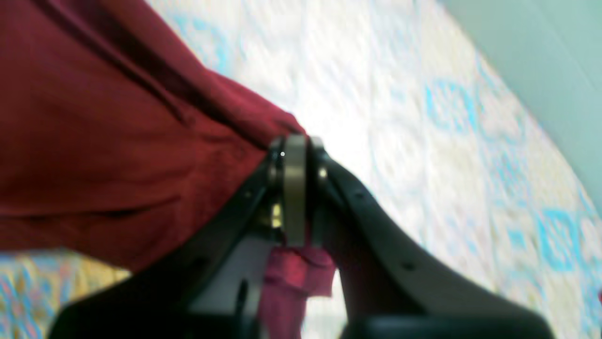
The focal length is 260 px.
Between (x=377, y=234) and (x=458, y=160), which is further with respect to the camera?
(x=458, y=160)

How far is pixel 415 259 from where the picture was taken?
0.190 feet

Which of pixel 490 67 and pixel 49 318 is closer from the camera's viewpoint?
pixel 49 318

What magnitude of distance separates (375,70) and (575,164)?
0.37 metres

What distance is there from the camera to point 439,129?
14.23 inches

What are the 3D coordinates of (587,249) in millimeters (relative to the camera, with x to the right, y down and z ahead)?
(428, 119, 378)

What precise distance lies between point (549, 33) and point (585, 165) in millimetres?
220

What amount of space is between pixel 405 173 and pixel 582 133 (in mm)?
334

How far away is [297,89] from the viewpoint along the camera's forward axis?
1.037 ft

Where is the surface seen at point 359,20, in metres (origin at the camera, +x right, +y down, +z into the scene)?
(0.082, -0.214, 0.368)

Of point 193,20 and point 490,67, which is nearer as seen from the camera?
point 193,20

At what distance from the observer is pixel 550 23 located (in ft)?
1.21

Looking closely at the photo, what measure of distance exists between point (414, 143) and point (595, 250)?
1.105ft

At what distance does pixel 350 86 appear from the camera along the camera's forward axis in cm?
33.8

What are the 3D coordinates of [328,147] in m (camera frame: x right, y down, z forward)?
(0.032, -0.028, 0.309)

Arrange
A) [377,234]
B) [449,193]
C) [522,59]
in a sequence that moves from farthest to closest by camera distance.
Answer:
[522,59], [449,193], [377,234]

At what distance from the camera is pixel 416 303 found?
1.80 inches

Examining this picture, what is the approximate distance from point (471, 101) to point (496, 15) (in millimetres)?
146

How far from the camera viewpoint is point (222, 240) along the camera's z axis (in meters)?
0.07

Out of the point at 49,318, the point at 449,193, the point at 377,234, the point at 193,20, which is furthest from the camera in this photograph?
the point at 449,193

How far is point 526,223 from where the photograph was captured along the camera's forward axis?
36.0 cm

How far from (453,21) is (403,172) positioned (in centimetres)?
29.1

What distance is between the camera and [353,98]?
1.102ft
